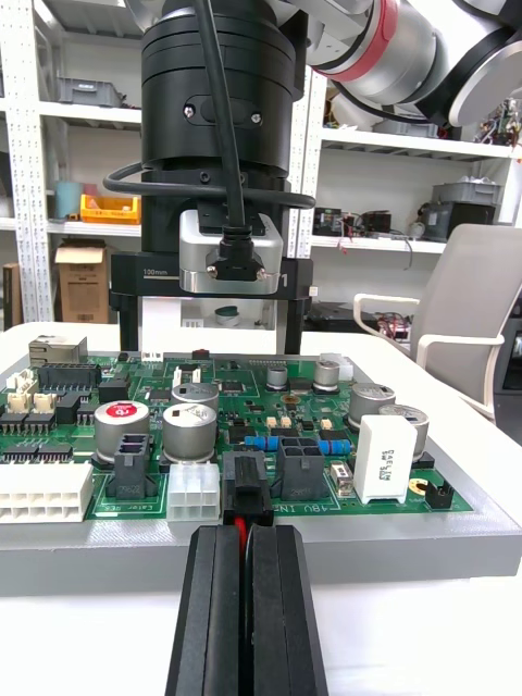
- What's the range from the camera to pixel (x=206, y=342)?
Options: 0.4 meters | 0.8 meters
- 0.8 meters
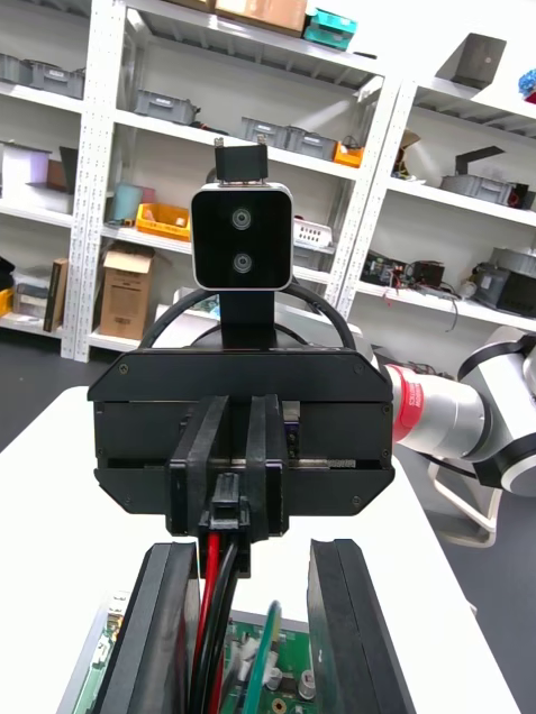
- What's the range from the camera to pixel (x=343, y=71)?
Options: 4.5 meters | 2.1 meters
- 2.1 meters
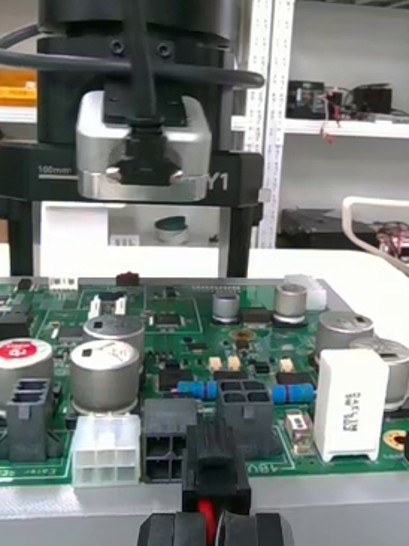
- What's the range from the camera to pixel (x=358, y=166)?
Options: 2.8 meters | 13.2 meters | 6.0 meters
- 2.8 meters
